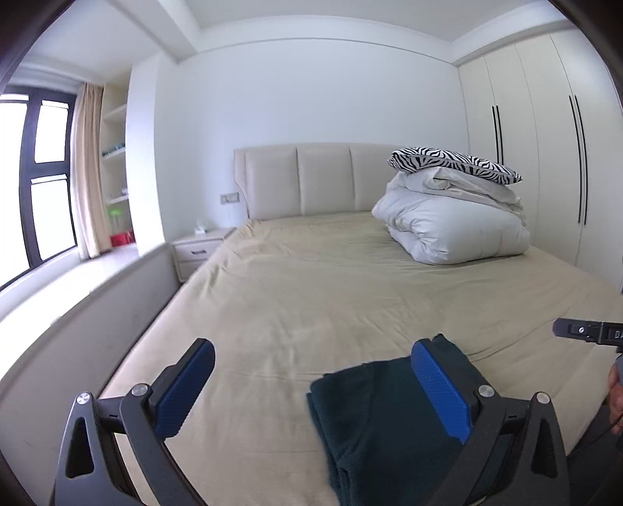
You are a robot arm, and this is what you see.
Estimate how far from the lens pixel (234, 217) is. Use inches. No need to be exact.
80in
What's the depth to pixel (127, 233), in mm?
1673mm
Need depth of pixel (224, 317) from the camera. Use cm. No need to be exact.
52cm
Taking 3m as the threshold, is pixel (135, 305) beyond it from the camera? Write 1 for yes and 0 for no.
0
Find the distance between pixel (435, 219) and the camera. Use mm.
730mm
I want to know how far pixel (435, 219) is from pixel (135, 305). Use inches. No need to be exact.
65in
